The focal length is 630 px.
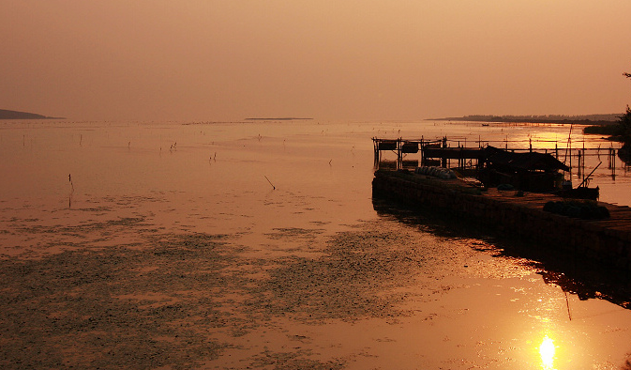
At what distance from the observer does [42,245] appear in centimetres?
2418

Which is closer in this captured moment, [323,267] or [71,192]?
[323,267]

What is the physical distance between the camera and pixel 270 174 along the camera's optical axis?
6109 cm

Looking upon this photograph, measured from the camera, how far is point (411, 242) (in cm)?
2573

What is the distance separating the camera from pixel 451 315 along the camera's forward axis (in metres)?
15.3

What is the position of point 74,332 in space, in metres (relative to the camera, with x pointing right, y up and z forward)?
(-5.17, -3.18, 13.92)

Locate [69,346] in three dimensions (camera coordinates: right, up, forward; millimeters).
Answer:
(-4961, -3253, 13097)

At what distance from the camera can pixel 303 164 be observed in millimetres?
75286

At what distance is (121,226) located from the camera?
28.8m

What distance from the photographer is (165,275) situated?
19.3 metres

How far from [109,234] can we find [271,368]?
55.2 ft

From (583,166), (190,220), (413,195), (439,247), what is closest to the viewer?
(439,247)

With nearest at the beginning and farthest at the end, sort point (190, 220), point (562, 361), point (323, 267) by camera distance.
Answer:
point (562, 361) → point (323, 267) → point (190, 220)

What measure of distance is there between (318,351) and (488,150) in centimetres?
3626

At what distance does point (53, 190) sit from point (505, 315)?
37.4 meters

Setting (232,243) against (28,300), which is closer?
(28,300)

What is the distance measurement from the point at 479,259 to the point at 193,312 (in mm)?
11156

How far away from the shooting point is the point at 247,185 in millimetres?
49289

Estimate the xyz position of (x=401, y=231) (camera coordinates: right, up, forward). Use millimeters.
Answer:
(3929, -2111, 28734)

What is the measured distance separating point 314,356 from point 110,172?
52568 millimetres

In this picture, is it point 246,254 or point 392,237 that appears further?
point 392,237

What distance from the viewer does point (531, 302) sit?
647 inches

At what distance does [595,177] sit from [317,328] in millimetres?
49835
